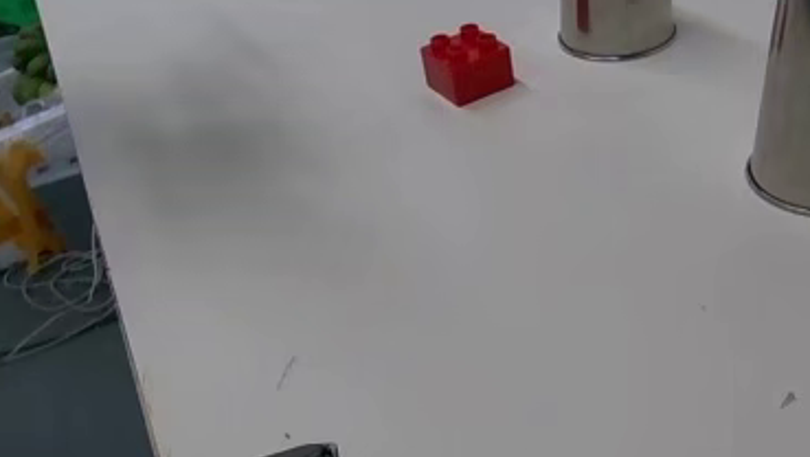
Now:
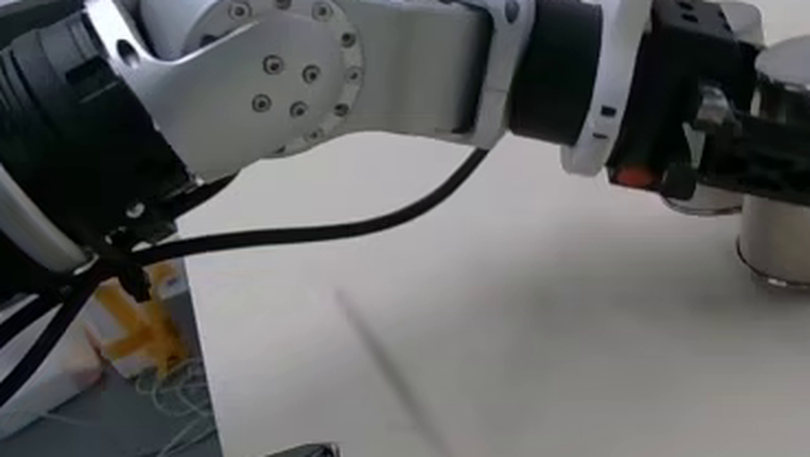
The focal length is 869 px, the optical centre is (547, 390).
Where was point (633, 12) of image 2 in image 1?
out of view
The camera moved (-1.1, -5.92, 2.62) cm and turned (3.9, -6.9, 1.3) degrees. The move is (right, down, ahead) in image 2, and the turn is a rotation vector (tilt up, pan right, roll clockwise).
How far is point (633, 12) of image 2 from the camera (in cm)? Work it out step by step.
In image 1: out of view, so can't triangulate
Depth ≈ 25.5 cm
